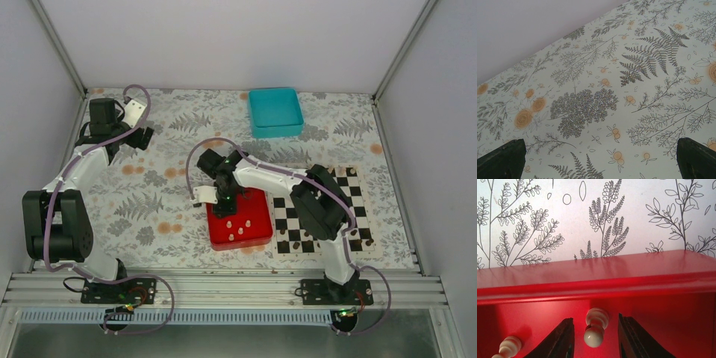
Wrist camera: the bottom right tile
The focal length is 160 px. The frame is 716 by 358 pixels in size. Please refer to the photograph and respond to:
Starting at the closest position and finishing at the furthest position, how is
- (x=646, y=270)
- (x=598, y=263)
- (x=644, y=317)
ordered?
(x=646, y=270)
(x=598, y=263)
(x=644, y=317)

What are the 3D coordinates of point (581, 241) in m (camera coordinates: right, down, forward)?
(-0.010, -0.018, 0.107)

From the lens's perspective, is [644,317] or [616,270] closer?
[616,270]

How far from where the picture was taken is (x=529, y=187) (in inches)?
4.04

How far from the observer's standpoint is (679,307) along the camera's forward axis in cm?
10.8

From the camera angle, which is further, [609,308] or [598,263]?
[609,308]

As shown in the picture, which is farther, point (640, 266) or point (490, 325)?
point (490, 325)

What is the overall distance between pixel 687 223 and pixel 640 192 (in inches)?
1.35

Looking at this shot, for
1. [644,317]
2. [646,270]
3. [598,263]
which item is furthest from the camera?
[644,317]

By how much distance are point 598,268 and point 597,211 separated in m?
0.04

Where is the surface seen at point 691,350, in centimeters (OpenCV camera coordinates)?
(6.9, 5.9, 11.4)

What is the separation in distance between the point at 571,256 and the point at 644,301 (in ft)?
0.19

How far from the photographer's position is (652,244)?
103 mm

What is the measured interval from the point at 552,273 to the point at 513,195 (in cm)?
6.7

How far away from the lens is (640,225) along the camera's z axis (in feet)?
0.33

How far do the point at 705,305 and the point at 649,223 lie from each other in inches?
2.58

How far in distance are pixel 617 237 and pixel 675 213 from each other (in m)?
0.04

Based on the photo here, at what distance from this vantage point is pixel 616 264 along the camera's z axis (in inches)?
3.14

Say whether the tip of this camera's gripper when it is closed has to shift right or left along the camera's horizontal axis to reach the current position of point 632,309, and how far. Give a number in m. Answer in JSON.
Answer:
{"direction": "right", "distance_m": 0.024}

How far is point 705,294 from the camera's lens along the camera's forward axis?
104 mm

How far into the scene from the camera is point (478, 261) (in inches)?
4.71

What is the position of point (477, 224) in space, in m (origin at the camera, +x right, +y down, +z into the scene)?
(-0.085, -0.031, 0.113)

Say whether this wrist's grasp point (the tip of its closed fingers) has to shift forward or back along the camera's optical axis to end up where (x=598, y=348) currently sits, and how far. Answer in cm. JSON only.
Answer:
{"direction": "forward", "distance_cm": 2.7}

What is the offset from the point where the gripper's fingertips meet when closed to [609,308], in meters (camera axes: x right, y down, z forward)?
(0.008, -0.007, 0.018)

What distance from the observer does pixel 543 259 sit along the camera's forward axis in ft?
0.37

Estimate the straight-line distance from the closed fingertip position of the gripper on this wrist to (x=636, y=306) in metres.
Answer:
0.03

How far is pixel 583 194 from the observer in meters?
0.10
